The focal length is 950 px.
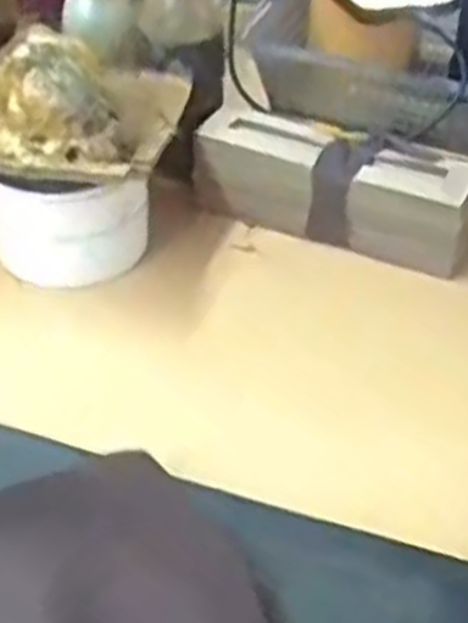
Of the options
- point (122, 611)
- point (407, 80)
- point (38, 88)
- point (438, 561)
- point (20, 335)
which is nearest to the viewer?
point (122, 611)

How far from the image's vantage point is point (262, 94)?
0.661 meters

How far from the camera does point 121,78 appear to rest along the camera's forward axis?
0.543 m

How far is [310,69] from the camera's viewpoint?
60.9 centimetres

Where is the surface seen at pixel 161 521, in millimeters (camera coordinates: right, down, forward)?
(-27, 79, 363)

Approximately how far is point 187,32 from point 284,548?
317 millimetres

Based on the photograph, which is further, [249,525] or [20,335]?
[20,335]

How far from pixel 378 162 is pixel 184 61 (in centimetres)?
12.5

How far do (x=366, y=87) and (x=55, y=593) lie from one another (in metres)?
0.386

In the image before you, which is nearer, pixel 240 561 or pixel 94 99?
pixel 240 561

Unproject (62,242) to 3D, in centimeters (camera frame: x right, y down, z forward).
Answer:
(-8.9, -3.6, 50.6)

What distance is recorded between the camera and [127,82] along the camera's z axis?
0.539 m

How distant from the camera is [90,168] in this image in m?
0.453

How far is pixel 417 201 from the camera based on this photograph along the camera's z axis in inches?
19.85

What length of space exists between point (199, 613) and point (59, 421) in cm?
21.0

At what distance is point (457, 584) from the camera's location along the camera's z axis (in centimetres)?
35.4

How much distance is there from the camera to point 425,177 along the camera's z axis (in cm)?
51.2

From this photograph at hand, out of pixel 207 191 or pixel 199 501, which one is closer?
pixel 199 501

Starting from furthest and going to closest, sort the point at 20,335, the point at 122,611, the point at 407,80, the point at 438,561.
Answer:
the point at 407,80
the point at 20,335
the point at 438,561
the point at 122,611

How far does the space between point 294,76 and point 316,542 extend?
35.4 centimetres

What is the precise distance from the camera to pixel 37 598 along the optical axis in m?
0.329

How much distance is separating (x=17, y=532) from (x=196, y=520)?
2.59 inches

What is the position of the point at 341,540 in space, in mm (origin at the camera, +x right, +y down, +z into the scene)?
(42, 89, 368)
